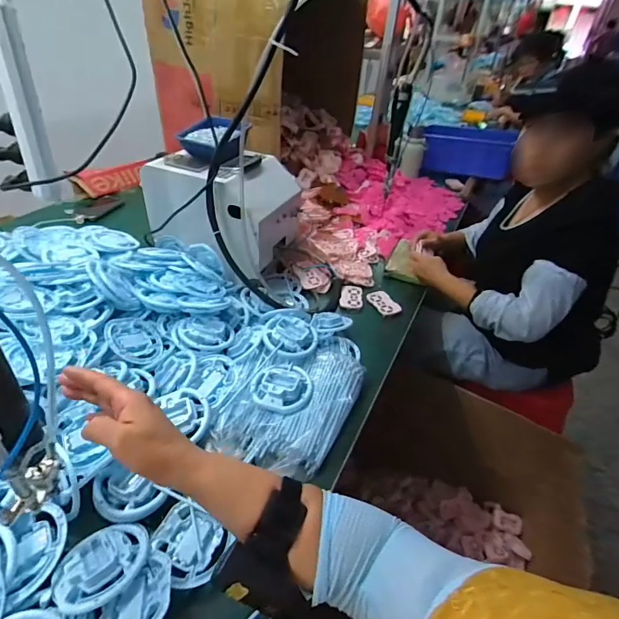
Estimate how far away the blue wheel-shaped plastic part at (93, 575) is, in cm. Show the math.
Opposite edges: (54, 603), (147, 533)
Physical span ≈ 13.6 cm
Apparent span = sqrt((147 - 54)^2 + (603 - 533)^2) = 116 px
Focal length ≈ 390 px
Depth = focal length * physical span / apparent span = 390 * 13.6 / 116 = 45.7 cm
